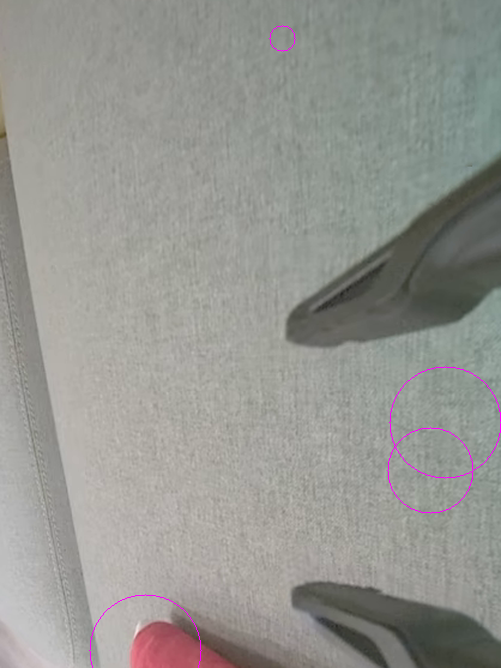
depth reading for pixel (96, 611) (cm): 38
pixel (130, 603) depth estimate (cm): 32
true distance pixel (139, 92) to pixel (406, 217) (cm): 13
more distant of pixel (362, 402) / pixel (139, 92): pixel (139, 92)
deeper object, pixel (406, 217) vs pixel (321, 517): pixel (321, 517)
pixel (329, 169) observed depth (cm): 18
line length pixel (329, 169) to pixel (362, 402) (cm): 7
